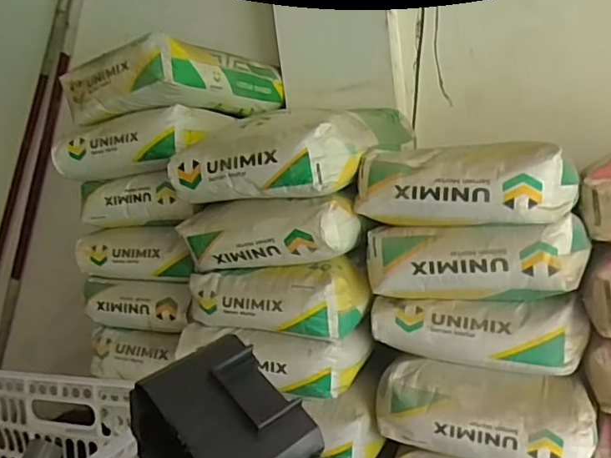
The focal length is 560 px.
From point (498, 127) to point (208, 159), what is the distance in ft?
2.553

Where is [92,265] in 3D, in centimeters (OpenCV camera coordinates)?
(-51.3, 8.8, 133.5)

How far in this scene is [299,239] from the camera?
0.995 metres

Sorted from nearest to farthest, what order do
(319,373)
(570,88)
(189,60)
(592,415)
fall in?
(592,415) < (319,373) < (189,60) < (570,88)

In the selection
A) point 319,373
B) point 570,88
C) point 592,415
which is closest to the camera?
point 592,415

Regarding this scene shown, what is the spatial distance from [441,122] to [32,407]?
1.169 m

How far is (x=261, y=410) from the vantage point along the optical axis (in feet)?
0.692

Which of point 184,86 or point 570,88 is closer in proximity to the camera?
point 184,86

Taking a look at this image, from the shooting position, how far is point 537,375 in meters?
0.957

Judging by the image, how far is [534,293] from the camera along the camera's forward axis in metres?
0.921

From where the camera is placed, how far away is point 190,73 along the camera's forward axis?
1216mm

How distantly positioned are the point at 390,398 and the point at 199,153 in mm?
568

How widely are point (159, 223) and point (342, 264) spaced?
1.503 ft

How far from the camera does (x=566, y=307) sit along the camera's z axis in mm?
928

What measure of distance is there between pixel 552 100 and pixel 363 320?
2.532ft

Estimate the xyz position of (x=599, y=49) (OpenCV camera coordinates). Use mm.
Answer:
(700, -428, 1366)

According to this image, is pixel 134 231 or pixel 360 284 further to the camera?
pixel 134 231

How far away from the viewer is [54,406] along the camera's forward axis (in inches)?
19.37

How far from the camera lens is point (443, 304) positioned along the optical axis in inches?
39.24

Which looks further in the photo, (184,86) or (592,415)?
(184,86)

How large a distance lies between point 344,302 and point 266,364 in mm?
186

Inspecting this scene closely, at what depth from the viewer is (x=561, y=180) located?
0.890 m

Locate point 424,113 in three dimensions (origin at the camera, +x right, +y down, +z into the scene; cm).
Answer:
(29.3, -28.5, 140.3)
